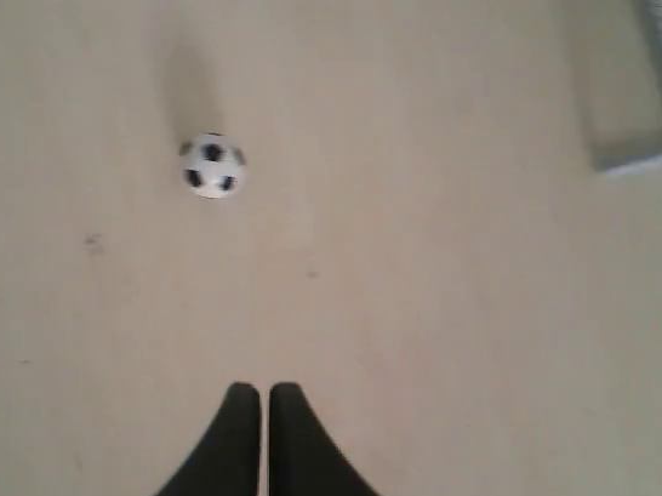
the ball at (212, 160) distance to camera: 310 mm
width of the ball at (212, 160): 33 mm
